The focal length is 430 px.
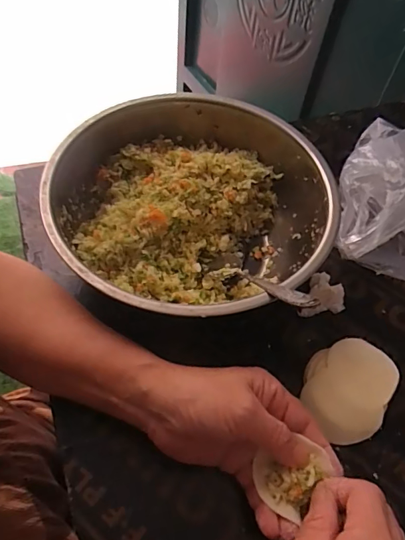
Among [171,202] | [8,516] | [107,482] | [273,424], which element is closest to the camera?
[8,516]

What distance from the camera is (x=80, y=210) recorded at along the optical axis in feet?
1.345

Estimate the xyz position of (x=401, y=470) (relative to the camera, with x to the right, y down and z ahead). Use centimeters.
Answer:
(15.5, 15.7, 33.7)

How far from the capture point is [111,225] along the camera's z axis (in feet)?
1.274

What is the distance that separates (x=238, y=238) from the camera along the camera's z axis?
0.440 meters

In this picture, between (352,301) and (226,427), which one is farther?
(352,301)

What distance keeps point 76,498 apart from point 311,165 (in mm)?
339

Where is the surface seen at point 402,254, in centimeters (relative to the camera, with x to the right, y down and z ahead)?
(20.7, -1.6, 44.6)

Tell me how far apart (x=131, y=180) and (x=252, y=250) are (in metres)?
0.141

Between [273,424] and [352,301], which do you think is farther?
[352,301]

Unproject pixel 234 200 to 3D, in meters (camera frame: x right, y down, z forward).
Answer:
(0.031, -0.068, 0.421)

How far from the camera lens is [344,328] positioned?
39.9cm

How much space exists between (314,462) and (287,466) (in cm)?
2.0

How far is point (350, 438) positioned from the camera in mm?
342

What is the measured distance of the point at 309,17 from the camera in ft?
2.456

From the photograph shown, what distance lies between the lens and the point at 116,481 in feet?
1.043

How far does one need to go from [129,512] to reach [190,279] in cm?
19.5

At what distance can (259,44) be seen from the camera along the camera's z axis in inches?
34.79

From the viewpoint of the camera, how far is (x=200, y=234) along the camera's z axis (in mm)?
421

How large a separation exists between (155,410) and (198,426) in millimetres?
32

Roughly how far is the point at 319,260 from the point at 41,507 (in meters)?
0.254

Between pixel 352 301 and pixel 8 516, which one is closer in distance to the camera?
pixel 8 516

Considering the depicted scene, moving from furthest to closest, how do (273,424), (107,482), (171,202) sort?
(171,202) → (107,482) → (273,424)
